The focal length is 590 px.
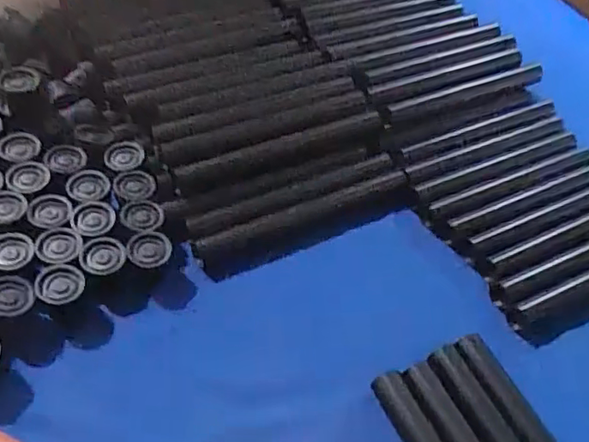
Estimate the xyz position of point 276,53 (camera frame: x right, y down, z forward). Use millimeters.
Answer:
(-19, -177, 644)

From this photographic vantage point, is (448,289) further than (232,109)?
No

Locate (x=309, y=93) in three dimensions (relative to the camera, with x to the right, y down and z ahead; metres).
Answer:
(0.016, -0.130, 0.618)

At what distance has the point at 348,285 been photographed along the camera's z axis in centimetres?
51.8

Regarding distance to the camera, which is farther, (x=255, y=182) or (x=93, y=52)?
(x=93, y=52)

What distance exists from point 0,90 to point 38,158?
76mm

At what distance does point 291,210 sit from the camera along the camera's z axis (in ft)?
1.821

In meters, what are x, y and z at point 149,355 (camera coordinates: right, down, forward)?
(-0.112, 0.104, 0.449)

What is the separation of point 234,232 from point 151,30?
25.7cm

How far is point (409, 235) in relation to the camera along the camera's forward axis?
0.564 metres

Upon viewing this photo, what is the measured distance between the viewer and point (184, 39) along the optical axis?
2.118 feet

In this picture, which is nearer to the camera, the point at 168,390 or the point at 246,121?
the point at 168,390

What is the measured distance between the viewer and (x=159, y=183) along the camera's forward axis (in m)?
0.529

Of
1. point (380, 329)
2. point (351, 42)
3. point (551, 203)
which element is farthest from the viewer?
point (351, 42)

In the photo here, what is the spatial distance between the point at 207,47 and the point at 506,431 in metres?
0.470

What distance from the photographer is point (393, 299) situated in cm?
51.7

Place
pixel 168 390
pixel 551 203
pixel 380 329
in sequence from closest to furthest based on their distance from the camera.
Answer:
pixel 168 390
pixel 380 329
pixel 551 203

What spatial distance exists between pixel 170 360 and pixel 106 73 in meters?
0.304

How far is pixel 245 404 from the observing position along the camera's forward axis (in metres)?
0.438

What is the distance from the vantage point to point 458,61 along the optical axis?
28.03 inches

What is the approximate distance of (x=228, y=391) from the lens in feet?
1.452

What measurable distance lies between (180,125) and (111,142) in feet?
0.209

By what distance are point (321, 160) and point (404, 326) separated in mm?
181
